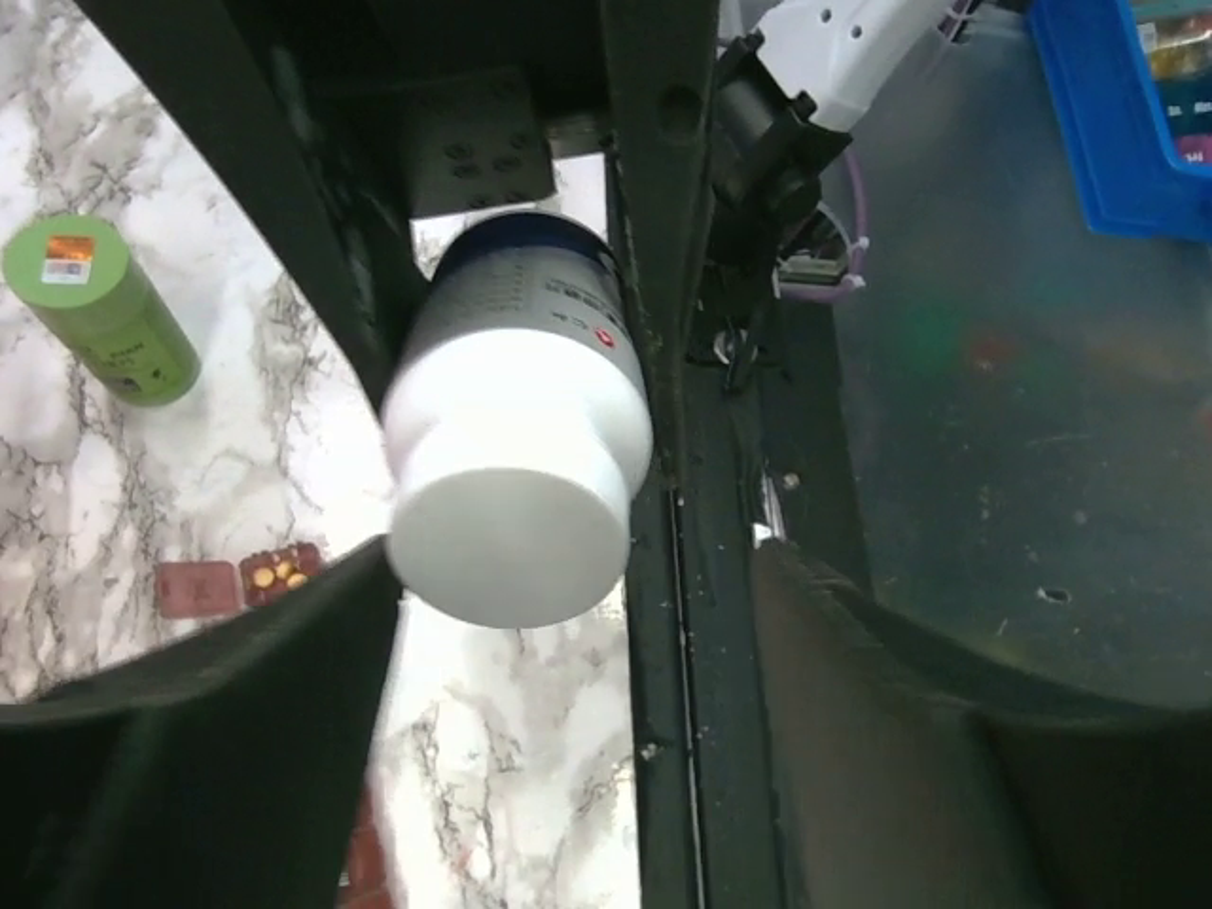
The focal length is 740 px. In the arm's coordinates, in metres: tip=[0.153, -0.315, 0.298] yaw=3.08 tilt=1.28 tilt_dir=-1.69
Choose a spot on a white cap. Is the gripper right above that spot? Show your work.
White cap: at (512, 516)
Going straight down, the gripper lands at: (579, 556)
Error right in the image ≈ -0.016 m
Error up in the image ≈ -0.004 m
Image right, in the arm's axes = (cos(yaw), sin(yaw)) = (cos(3.08), sin(3.08)) = (-0.998, 0.062)
Image up, in the arm's axes = (-sin(yaw), cos(yaw)) = (-0.062, -0.998)
Move = error right × image right + error up × image up = -0.016 × (-0.998, 0.062) + (-0.004) × (-0.062, -0.998) = (0.016, 0.003) m
Goal = tip + move = (0.153, -0.315) + (0.016, 0.003) = (0.169, -0.312) m
Distance to move = √(0.016² + 0.003²) = 0.016 m
Lined up (within 0.02 m)? 0.016 < 0.02, so yes
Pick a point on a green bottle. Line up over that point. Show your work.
Green bottle: at (69, 266)
Going straight down, the gripper lands at: (579, 556)
Error right in the image ≈ -0.208 m
Error up in the image ≈ 0.167 m
Image right, in the arm's axes = (cos(yaw), sin(yaw)) = (cos(3.08), sin(3.08)) = (-0.998, 0.062)
Image up, in the arm's axes = (-sin(yaw), cos(yaw)) = (-0.062, -0.998)
Move = error right × image right + error up × image up = -0.208 × (-0.998, 0.062) + 0.167 × (-0.062, -0.998) = (0.197, -0.180) m
Goal = tip + move = (0.153, -0.315) + (0.197, -0.180) = (0.350, -0.495) m
Distance to move = √(0.197² + (-0.180)²) = 0.267 m
Lined up before the move (within 0.02 m)? 0.267 ≥ 0.02, so no
